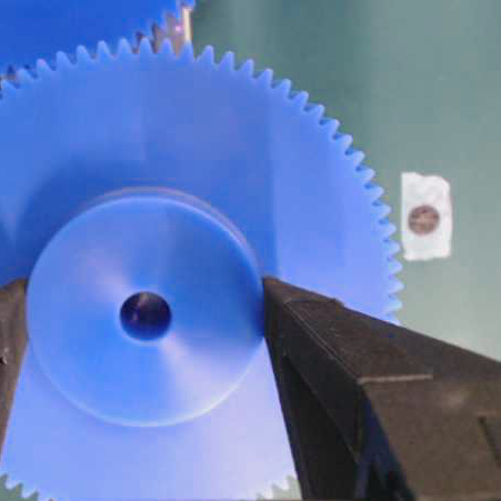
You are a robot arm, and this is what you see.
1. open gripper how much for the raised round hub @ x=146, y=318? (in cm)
4.8 cm
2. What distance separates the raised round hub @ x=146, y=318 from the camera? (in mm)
151 mm
